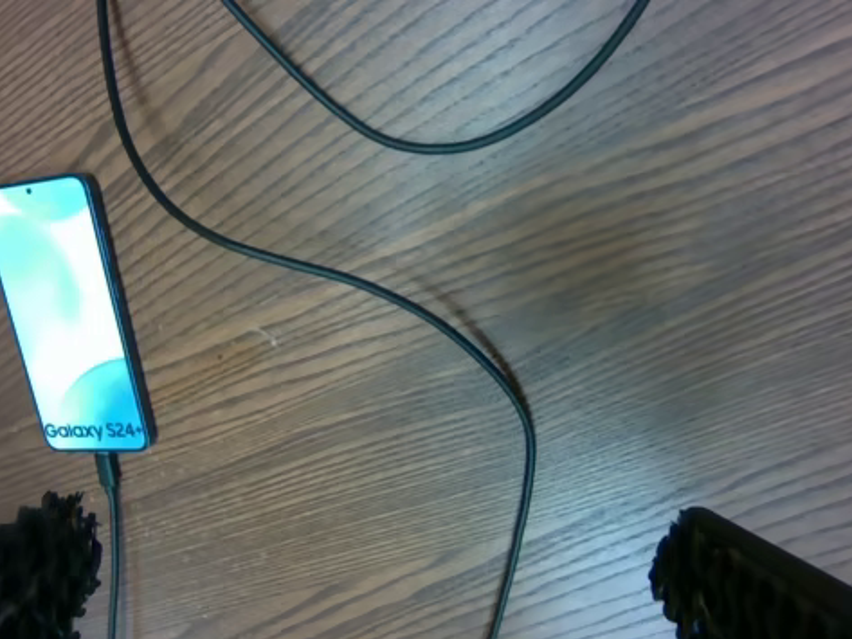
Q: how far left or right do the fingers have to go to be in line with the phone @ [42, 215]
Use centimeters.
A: left: 18.8
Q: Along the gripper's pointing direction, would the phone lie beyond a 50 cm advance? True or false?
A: false
